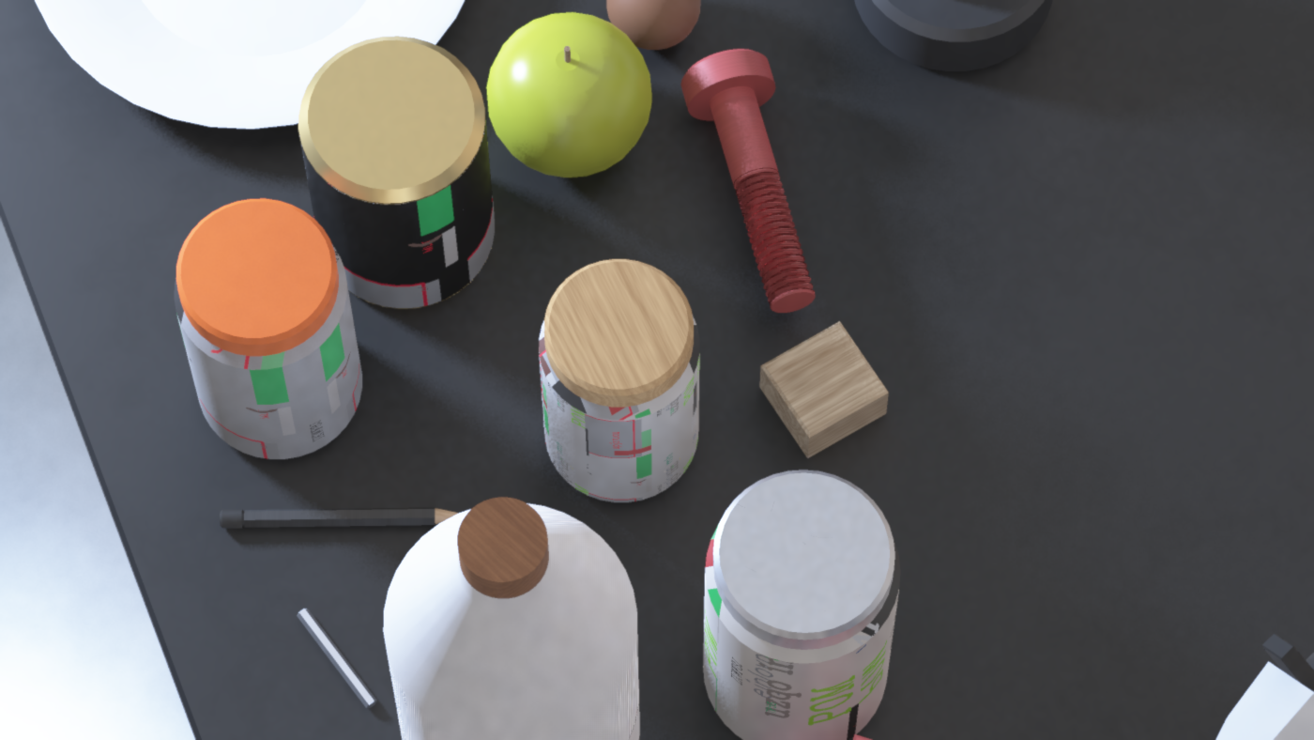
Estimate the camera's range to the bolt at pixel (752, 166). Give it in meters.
approx. 1.81 m
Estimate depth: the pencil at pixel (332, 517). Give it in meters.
approx. 1.77 m
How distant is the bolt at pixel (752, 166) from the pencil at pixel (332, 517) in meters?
approx. 0.23 m
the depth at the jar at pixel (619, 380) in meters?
approx. 1.68 m
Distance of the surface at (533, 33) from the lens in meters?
approx. 1.80 m
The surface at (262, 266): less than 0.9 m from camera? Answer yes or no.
no
